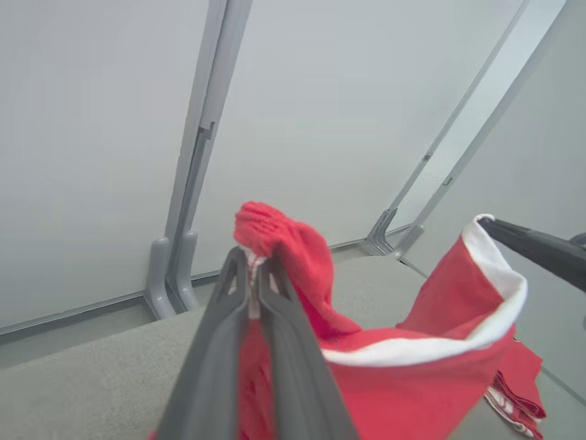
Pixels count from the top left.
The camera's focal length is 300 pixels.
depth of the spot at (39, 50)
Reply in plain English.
It's roughly 30.0 cm from the lens.

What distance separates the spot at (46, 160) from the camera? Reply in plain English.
37.4 cm.

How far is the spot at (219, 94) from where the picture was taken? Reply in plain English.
Close to 50.7 cm.

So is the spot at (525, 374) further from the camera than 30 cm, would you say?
Yes.

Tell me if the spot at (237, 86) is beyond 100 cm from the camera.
No.

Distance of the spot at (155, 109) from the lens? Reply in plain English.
Looks like 43.9 cm.

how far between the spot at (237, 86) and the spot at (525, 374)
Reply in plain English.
About 63.9 cm apart.

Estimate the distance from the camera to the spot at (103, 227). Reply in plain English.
The camera is 50.2 cm from the spot at (103, 227).

